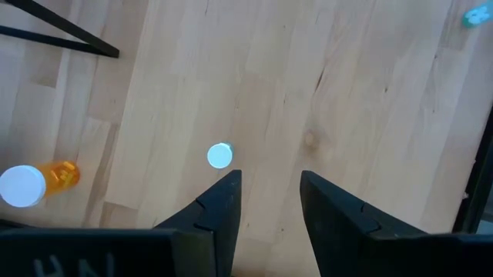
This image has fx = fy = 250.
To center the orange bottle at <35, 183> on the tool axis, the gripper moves 9.5 inches to the left and 3.1 inches down.
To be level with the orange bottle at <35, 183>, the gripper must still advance 5.4 inches.
